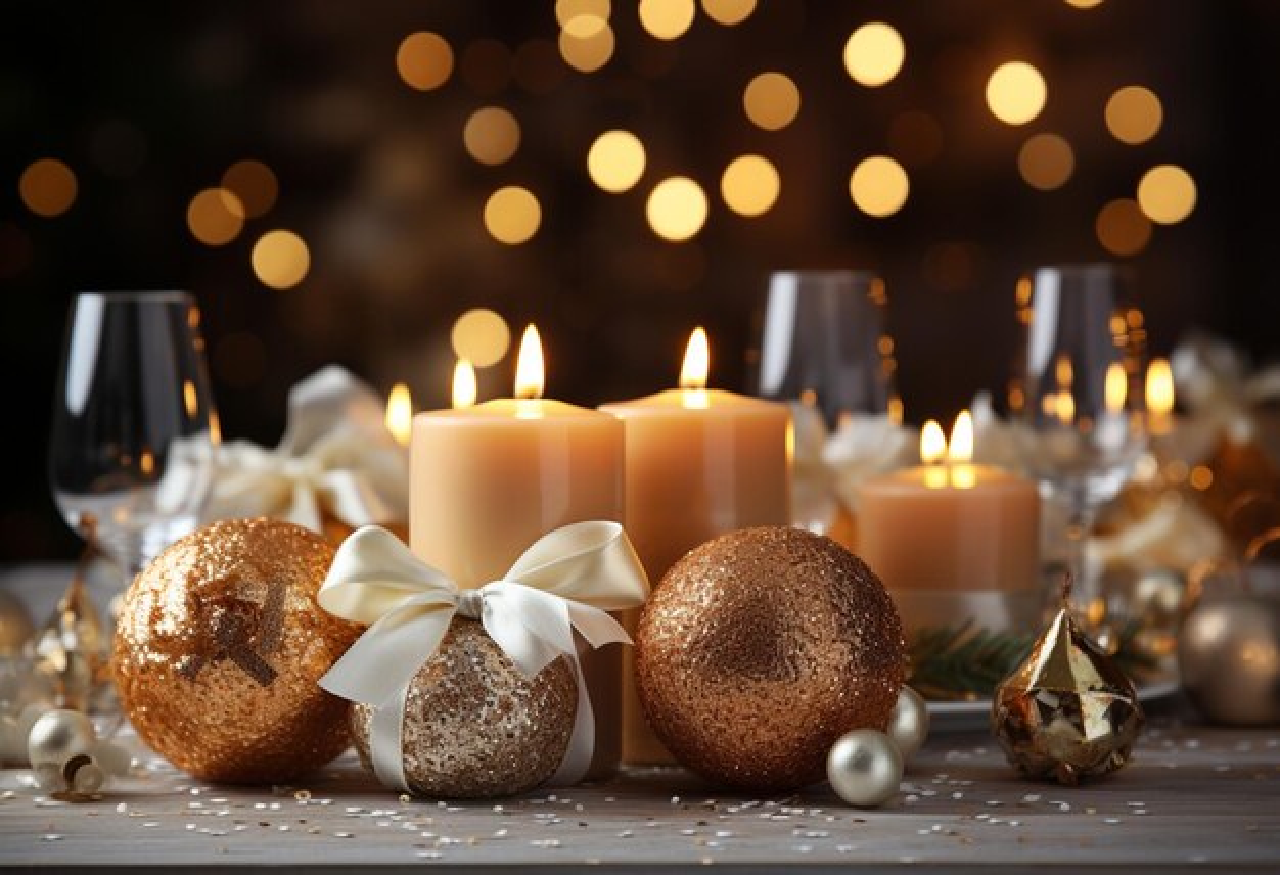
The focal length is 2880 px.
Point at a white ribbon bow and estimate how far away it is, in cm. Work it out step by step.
Position in the image: (506, 612)
Edge pixels: (330, 669), (645, 587)
Apparent span = sqrt((645 - 330)**2 + (669 - 587)**2) = 325 px
Real span ~ 11.1 cm
Distance from the camera = focal length * real span / apparent span = 2880 * 11.1 / 325 = 98.4 cm
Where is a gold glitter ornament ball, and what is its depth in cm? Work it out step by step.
Position in the image: (767, 657)
Edge pixels: (651, 724), (884, 587)
Apparent span = sqrt((884 - 651)**2 + (724 - 587)**2) = 270 px
Real span ~ 9.1 cm
Distance from the camera = focal length * real span / apparent span = 2880 * 9.1 / 270 = 97.1 cm
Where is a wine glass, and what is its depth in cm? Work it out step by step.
Position in the image: (1080, 395)
Edge pixels: (1076, 264), (1092, 624)
Apparent span = sqrt((1092 - 1076)**2 + (624 - 264)**2) = 360 px
Real span ~ 15.8 cm
Distance from the camera = focal length * real span / apparent span = 2880 * 15.8 / 360 = 126.4 cm
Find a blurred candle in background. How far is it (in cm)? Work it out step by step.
Position in the image: (696, 483)
Edge pixels: (630, 761), (704, 332)
Apparent span = sqrt((704 - 630)**2 + (761 - 332)**2) = 435 px
Real span ~ 15.9 cm
Distance from the camera = focal length * real span / apparent span = 2880 * 15.9 / 435 = 105.3 cm
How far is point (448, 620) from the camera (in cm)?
97.5
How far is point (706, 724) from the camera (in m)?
0.968
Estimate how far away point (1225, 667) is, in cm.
111.9
